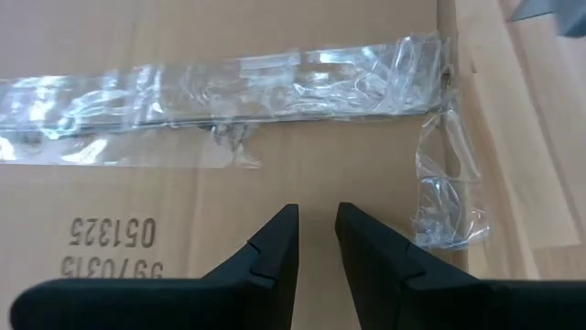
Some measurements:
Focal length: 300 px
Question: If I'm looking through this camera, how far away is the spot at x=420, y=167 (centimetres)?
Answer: 12.2 cm

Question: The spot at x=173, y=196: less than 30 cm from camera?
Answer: yep

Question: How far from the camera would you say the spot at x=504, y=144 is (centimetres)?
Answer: 12.1 cm

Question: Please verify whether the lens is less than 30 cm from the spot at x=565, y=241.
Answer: yep

